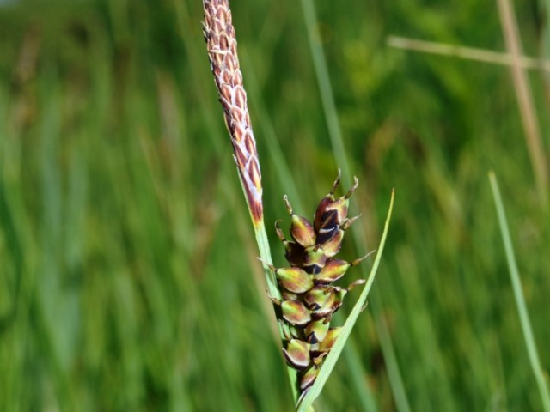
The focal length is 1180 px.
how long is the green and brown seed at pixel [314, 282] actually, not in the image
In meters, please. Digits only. 0.020
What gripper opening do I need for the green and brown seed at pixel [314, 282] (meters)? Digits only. 0.008
